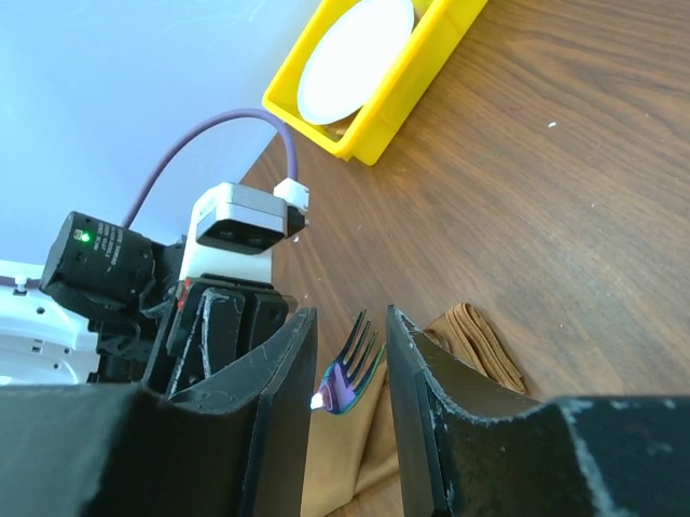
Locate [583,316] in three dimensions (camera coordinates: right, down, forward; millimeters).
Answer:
(162, 36, 296)

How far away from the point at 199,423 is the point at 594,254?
32.3 cm

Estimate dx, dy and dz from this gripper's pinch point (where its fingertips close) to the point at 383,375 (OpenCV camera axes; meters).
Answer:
(0.027, 0.078, 0.219)

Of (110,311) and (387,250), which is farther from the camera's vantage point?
(387,250)

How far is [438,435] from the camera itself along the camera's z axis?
0.064 metres

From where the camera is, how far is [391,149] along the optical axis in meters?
0.486

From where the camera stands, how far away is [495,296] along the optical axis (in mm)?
344

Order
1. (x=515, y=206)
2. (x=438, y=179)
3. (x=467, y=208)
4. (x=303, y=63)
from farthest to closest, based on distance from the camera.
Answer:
(x=303, y=63) → (x=438, y=179) → (x=467, y=208) → (x=515, y=206)

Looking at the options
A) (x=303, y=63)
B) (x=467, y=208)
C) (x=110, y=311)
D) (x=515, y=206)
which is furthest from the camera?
(x=303, y=63)

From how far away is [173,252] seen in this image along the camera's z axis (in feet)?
1.003

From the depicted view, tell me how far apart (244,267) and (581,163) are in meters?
0.271

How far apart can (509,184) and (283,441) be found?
13.28 inches

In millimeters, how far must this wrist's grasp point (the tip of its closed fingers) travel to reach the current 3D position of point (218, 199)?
118

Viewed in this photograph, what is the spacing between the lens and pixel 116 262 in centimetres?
28.2

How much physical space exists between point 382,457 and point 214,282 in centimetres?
21.3

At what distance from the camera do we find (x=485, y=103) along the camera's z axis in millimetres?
417

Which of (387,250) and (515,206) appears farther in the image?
(387,250)

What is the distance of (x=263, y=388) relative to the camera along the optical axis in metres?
0.078

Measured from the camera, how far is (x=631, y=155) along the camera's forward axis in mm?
309

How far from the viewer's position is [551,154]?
353 millimetres

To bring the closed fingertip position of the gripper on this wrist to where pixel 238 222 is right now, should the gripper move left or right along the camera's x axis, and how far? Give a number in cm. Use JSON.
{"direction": "left", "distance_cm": 5.9}

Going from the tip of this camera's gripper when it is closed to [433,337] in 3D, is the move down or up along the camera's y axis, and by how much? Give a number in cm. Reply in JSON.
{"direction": "down", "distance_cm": 4.0}

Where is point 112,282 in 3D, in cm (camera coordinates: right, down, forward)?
(-16.0, 1.2, 28.0)

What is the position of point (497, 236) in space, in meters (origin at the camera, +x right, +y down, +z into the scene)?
(0.123, -0.025, 0.361)

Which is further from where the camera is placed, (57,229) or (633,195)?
(57,229)

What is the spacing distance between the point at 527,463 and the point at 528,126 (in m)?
0.391
